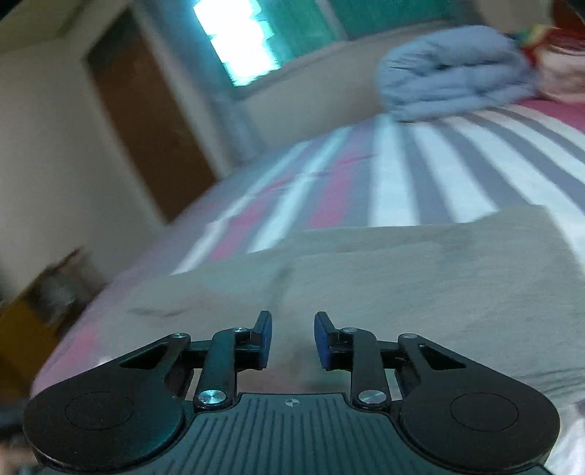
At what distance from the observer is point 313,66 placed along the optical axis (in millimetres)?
1435

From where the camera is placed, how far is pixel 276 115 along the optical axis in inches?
65.42

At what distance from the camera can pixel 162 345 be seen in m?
0.080

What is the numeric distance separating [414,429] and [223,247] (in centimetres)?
44.3

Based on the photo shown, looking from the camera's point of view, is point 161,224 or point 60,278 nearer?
point 60,278

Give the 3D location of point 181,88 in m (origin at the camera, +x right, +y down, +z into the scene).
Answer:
(-0.846, -1.229, 1.681)

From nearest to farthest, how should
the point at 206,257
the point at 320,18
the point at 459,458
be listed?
the point at 459,458, the point at 206,257, the point at 320,18

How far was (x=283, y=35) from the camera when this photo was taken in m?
1.403

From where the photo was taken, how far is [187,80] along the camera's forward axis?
1.636 metres

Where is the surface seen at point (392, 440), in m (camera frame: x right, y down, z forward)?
(0.019, 0.037, 0.042)

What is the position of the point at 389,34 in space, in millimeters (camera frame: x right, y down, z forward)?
(574, -1308, 1191)

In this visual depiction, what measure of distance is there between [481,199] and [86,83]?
3.172 m

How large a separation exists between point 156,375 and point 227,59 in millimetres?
2122

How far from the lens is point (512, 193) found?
22.7cm

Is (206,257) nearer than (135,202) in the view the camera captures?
Yes

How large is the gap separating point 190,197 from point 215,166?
411 mm

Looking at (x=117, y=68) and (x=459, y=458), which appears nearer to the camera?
(x=459, y=458)

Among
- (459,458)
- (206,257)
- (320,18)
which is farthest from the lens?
(320,18)

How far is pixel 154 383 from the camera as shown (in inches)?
2.25

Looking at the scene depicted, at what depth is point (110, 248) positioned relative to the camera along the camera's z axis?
6.646 feet

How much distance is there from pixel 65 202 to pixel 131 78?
3.858ft

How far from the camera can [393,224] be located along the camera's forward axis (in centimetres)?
28.3

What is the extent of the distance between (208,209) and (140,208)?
6.627 ft
